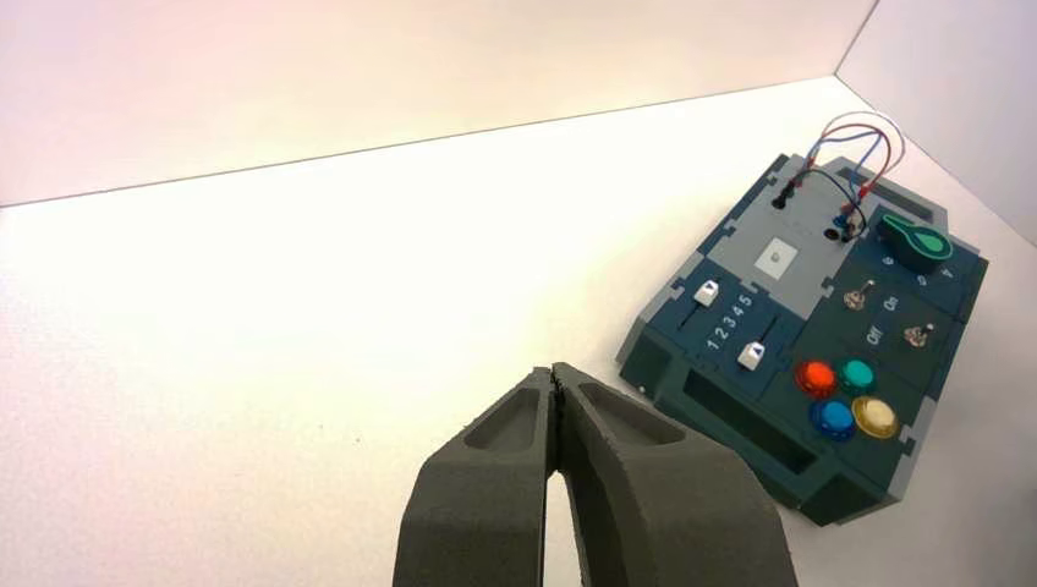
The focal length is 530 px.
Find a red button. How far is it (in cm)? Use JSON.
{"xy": [815, 377], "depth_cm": 39.6}
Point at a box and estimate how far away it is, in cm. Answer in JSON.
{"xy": [722, 416], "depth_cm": 40.2}
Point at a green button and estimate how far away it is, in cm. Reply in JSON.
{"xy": [856, 374], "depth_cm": 40.0}
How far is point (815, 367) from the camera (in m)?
0.400
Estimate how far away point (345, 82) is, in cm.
54.8
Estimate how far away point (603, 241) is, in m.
0.576
